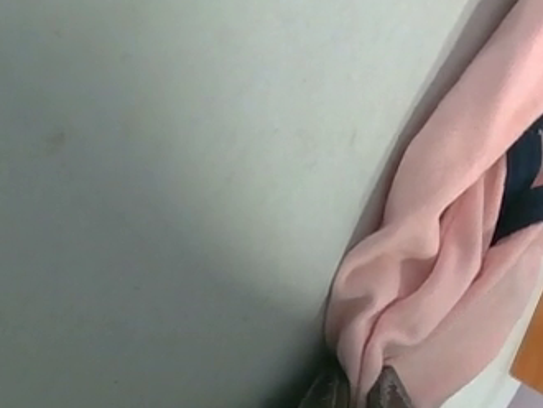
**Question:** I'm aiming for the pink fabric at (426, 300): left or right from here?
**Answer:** right

